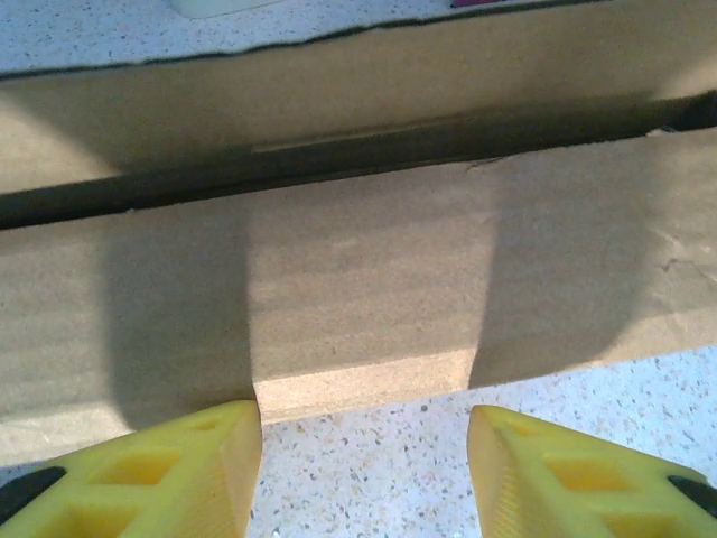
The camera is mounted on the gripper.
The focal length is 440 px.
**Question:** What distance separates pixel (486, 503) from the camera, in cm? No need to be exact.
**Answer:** Roughly 8 cm.

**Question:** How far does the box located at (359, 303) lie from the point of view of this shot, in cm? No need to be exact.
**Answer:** Roughly 9 cm.

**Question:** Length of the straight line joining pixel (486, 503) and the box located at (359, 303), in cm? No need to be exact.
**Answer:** Roughly 4 cm.

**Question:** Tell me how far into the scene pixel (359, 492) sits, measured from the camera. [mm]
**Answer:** Roughly 224 mm.

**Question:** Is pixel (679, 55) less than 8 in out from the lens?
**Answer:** Yes.

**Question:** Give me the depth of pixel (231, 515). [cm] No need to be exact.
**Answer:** Roughly 8 cm.

